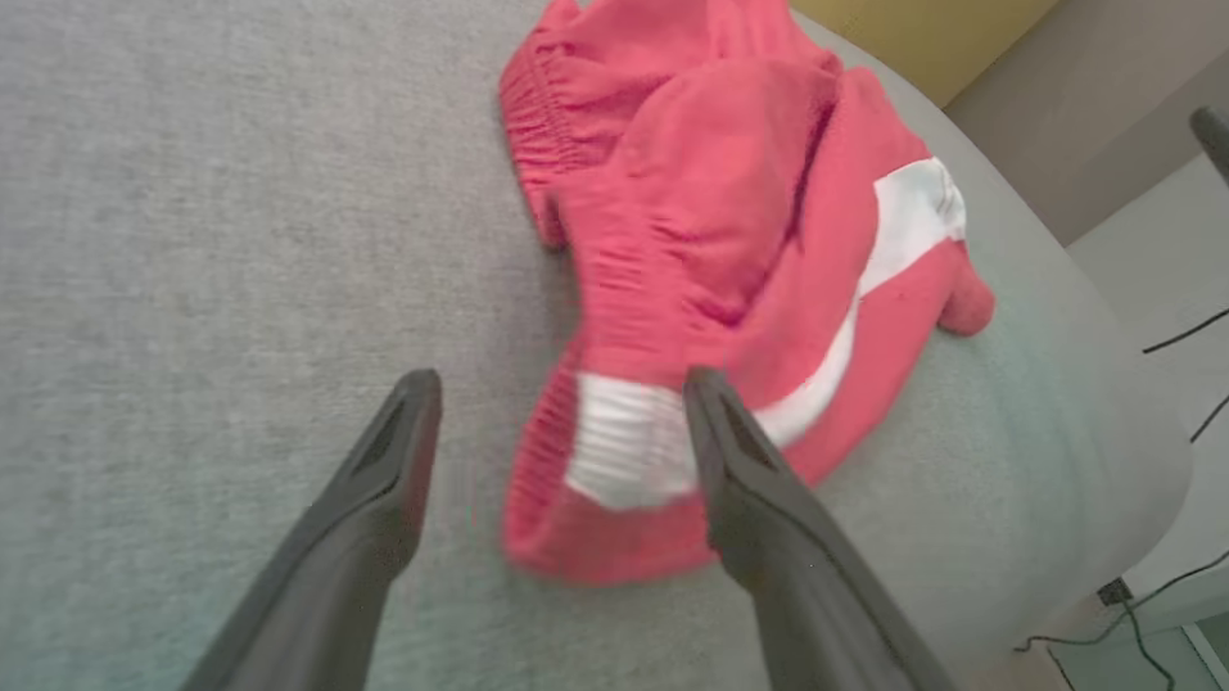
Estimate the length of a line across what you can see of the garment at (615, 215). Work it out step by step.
True size ≈ 14.9 cm
Edge pixels: (504, 70), (820, 482)
Size in the image = √((820 − 504)² + (482 − 70)²) = 519 px
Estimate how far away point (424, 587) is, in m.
0.117
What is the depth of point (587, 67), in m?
0.184
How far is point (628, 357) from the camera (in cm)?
12.2
